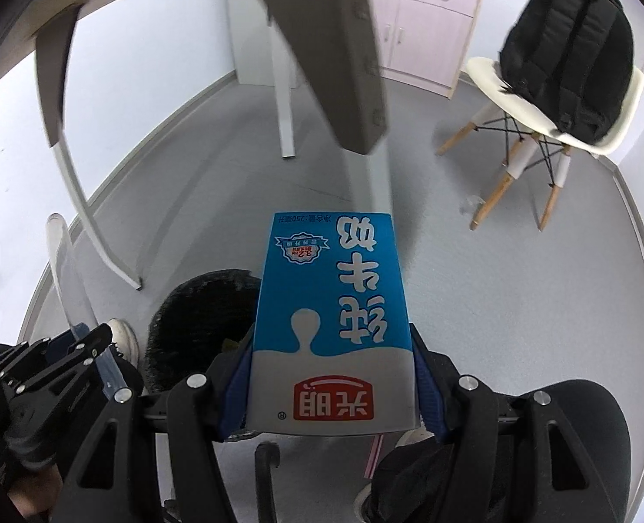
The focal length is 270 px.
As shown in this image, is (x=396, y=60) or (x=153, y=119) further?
(x=396, y=60)

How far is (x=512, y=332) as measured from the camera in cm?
59.9

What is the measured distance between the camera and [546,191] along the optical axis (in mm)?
895

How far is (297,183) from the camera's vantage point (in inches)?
32.92

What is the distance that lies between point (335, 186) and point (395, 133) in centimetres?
42.4

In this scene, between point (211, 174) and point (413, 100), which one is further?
point (413, 100)

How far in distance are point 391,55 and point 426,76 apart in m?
0.236

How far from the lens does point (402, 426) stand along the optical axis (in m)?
0.078

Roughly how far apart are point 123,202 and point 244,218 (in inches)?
22.23

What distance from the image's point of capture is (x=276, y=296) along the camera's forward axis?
0.111m

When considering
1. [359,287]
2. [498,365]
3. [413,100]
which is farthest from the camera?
[413,100]

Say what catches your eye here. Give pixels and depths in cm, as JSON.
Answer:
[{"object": "blue milk carton", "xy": [333, 319], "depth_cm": 10.4}]

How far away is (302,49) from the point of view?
0.123 metres

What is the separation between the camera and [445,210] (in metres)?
0.796

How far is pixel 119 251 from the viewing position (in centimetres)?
71.6

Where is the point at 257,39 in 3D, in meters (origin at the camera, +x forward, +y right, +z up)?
(0.956, -0.337, 1.097)

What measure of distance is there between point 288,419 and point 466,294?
2.324 ft

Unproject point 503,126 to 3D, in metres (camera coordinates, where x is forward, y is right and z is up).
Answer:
(1.070, 0.977, 0.746)
